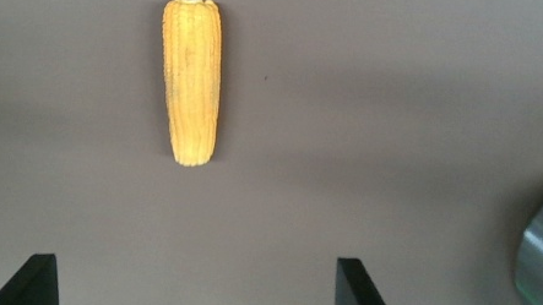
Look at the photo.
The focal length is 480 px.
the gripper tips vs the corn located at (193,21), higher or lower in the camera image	lower
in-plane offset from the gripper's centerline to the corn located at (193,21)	2.0 centimeters to the left, then 9.5 centimeters up
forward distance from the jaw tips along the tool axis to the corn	25.0 centimeters
